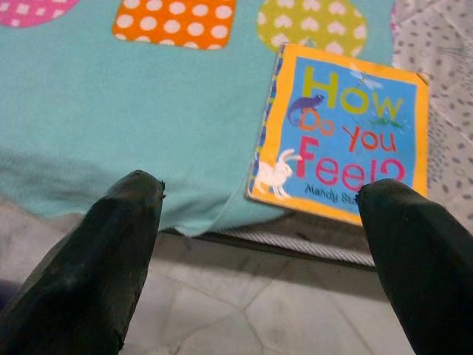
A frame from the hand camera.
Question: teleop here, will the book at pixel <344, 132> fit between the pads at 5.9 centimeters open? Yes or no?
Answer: no

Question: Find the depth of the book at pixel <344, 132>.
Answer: about 26.4 centimeters

